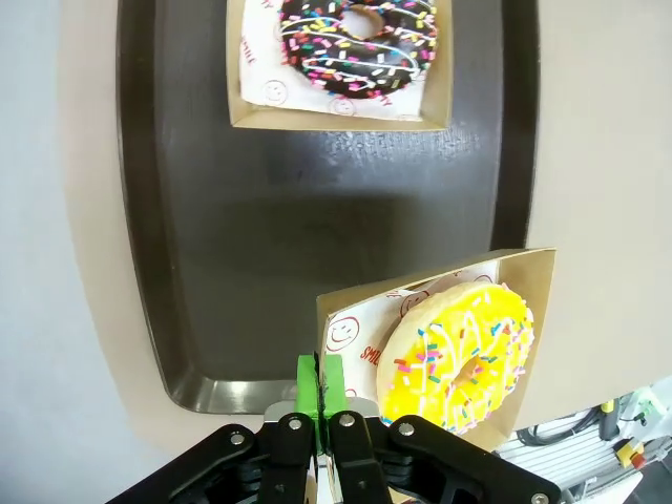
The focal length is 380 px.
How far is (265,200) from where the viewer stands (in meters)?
0.268

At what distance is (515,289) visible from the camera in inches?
7.77

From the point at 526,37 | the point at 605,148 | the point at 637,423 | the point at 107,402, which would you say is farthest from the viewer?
the point at 637,423

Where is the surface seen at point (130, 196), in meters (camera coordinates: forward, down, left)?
(0.244, -0.045, 0.141)

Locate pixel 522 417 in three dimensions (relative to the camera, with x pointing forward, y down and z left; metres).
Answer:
(0.392, 0.190, -0.234)

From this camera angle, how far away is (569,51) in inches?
9.78

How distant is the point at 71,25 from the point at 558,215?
43.7 cm

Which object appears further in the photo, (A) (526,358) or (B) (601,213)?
(B) (601,213)

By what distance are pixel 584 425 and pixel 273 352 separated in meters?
0.759

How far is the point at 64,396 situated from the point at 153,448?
11.4 cm

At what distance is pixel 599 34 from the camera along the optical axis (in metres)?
0.242

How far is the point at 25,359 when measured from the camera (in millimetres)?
299

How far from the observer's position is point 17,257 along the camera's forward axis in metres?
0.261

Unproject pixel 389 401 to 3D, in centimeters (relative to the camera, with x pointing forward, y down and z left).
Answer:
(16.3, 6.4, -2.7)

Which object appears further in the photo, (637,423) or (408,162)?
(637,423)

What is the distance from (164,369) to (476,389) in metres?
0.241

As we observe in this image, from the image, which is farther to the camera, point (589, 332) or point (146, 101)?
point (589, 332)

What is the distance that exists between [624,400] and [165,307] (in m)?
0.884

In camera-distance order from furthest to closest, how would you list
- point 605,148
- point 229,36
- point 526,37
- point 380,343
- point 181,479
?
point 605,148 > point 526,37 > point 229,36 > point 380,343 > point 181,479

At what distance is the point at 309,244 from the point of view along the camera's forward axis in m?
0.283

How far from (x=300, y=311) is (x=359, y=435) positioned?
0.213 metres

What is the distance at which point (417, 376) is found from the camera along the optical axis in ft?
0.515

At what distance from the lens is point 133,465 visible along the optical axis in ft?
1.212
